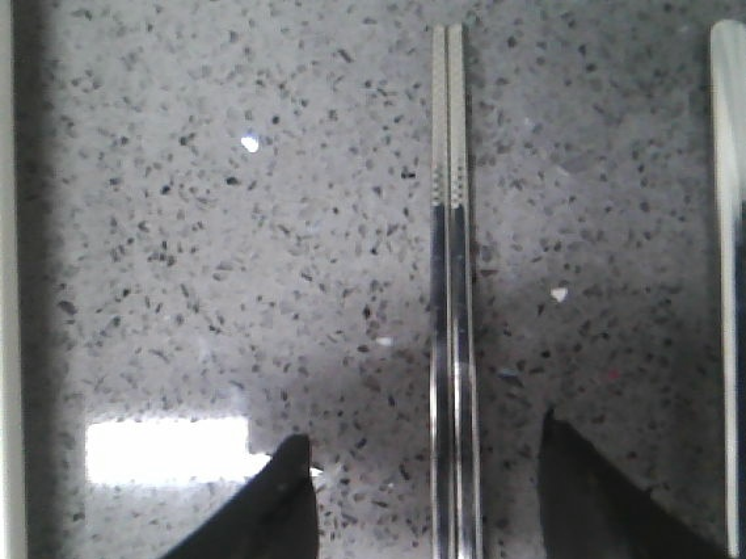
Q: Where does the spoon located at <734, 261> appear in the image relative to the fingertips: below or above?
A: In the image, the spoon located at <734, 261> is above the fingertips.
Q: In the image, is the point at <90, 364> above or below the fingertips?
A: The point at <90, 364> appears above the fingertips in the image.
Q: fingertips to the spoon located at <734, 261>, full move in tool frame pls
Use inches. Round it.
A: Right 3 inches; up 1 inch; forward 2 inches.
